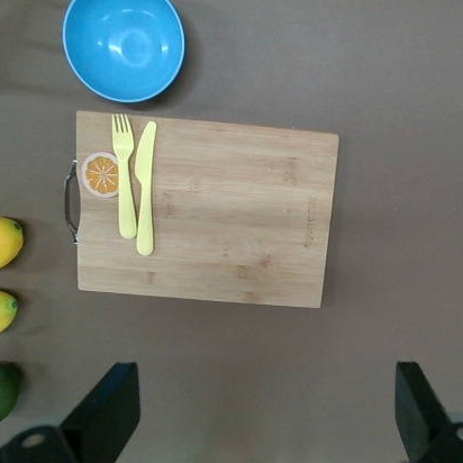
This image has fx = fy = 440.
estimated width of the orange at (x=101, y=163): 0.046 m
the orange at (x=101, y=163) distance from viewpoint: 0.547 m
